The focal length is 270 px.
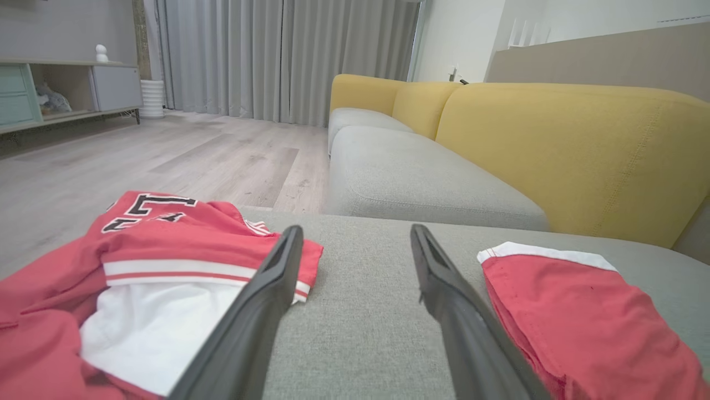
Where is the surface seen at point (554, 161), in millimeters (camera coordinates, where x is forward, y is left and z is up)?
(781, -580, 149)

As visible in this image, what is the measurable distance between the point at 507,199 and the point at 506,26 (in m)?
1.550

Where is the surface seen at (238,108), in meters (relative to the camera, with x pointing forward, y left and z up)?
(3.414, 1.493, 1.318)

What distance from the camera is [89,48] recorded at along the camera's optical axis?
209.0cm

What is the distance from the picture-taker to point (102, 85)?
1927mm

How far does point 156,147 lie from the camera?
6.080ft

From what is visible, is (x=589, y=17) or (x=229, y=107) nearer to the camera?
(x=589, y=17)

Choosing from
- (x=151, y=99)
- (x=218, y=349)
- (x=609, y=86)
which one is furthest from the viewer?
(x=151, y=99)

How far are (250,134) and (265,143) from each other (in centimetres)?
41.2

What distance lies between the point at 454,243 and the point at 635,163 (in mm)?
563

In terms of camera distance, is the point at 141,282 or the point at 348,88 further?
the point at 348,88

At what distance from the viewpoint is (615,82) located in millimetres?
917

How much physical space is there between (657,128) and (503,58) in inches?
49.59

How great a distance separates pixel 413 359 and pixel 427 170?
0.661 meters

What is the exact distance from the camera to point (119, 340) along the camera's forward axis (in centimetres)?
17.6

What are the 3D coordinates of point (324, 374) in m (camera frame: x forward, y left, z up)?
(0.190, 0.023, -0.115)

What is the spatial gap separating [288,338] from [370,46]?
3.750 metres

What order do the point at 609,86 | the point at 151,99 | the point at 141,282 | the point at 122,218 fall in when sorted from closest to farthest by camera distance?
1. the point at 141,282
2. the point at 122,218
3. the point at 609,86
4. the point at 151,99

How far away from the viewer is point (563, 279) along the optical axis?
0.845 feet

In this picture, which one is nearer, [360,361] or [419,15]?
[360,361]

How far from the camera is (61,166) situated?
4.406 ft

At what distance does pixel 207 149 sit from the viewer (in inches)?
78.14

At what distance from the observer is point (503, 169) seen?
997 millimetres
